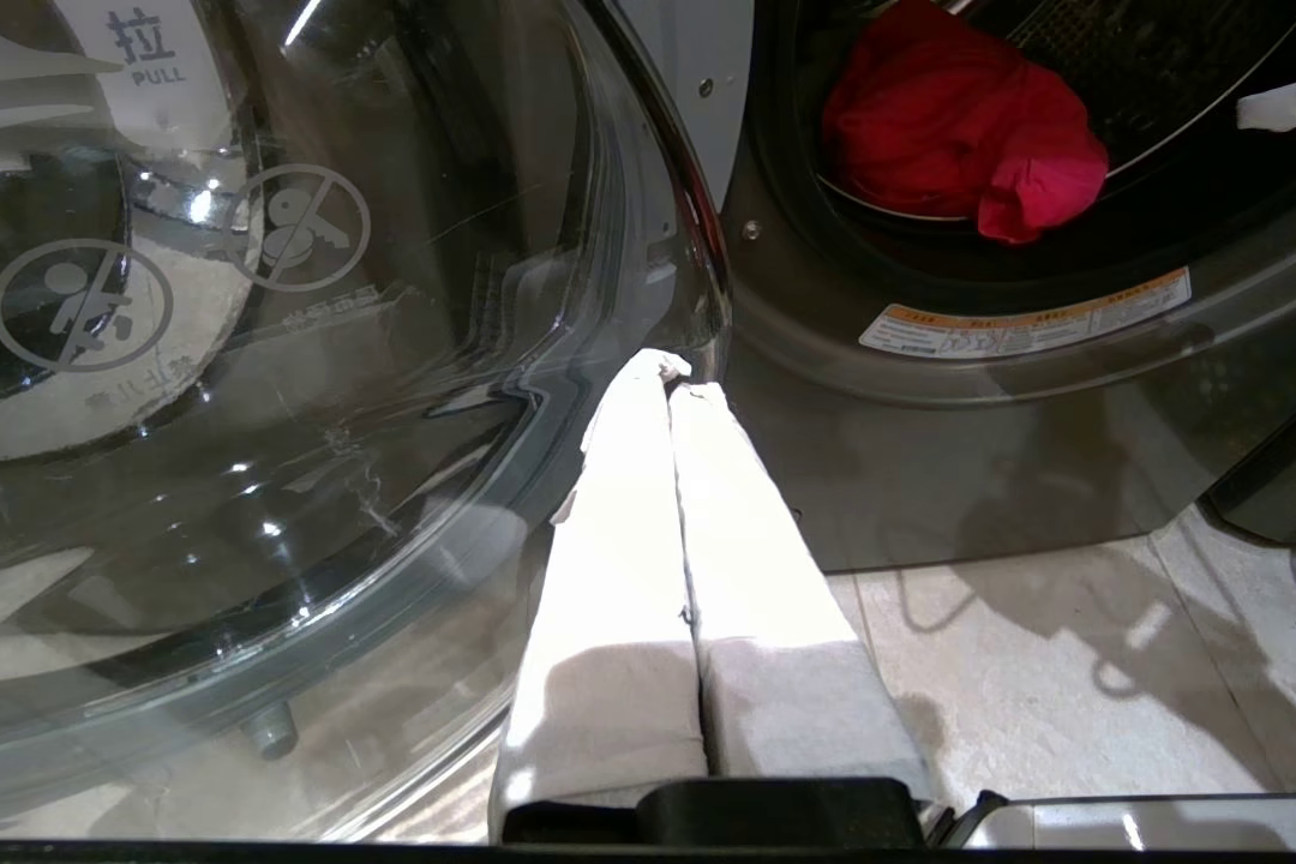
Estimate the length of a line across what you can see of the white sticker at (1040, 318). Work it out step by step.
Real span ≈ 24.0 cm
Edges: (859, 341), (1188, 300)
Apparent span = √((1188 − 859)² + (341 − 300)²) = 332 px
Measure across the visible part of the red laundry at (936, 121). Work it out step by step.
Real span ≈ 23.1 cm
Edges: (843, 70), (1088, 204)
Apparent span = √((1088 − 843)² + (204 − 70)²) = 279 px
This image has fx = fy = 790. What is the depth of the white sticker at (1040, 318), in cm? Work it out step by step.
Distance = focal length × real span / apparent span = 790 × 24.0 / 332 = 57.1 cm
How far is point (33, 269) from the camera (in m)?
0.25
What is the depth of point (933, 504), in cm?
70.4
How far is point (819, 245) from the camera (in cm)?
49.9
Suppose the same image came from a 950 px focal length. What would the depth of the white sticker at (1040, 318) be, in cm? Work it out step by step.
Distance = focal length × real span / apparent span = 950 × 24.0 / 332 = 68.7 cm
